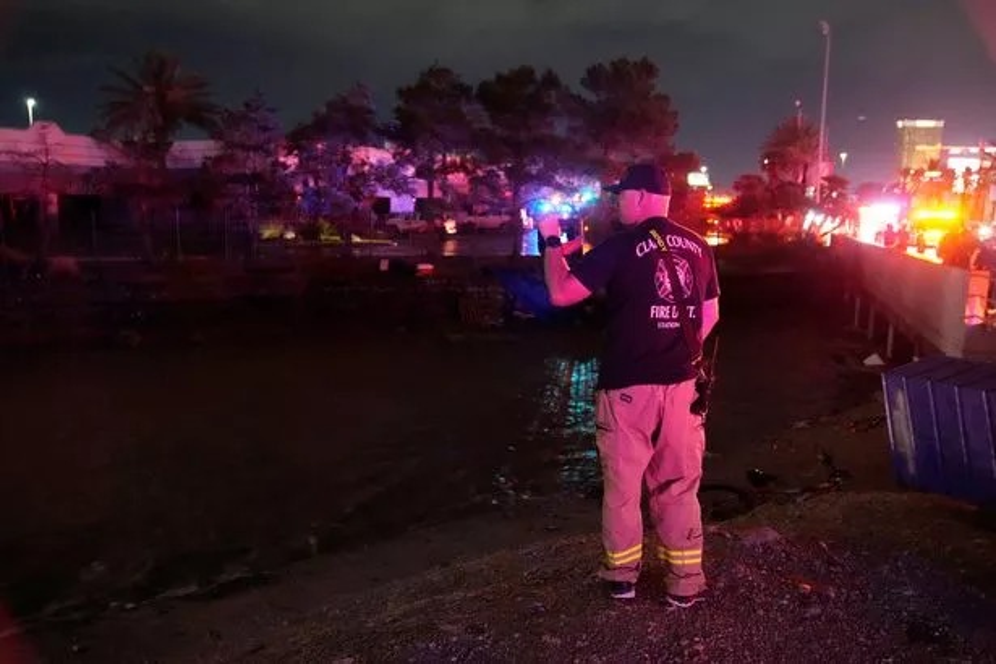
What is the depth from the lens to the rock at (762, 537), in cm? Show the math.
Opposite edges: (738, 538), (781, 534)
True size across the line of sight ≈ 25.6 cm
Apparent size = √((781 - 738)² + (538 - 534)²) = 43 px
Focal length ≈ 910 px
Depth = focal length · true size / apparent size = 910 · 25.6 / 43 = 541.8 cm
